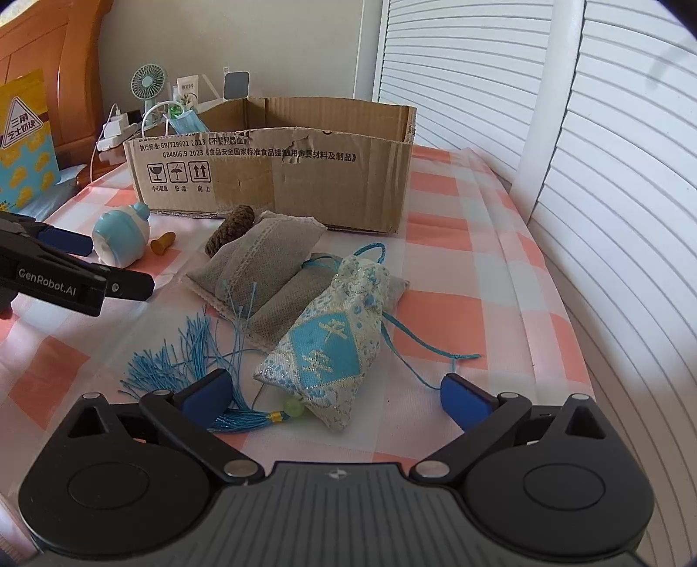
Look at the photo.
Is it more than 6 centimeters from the camera to the point at (425,402)? Yes or no? yes
How far is the point at (173,383) from me, looking through this camera in cm? roughly 14.8 centimeters
Of the two, the point at (516,110) and the point at (489,359), which one is farther back? the point at (516,110)
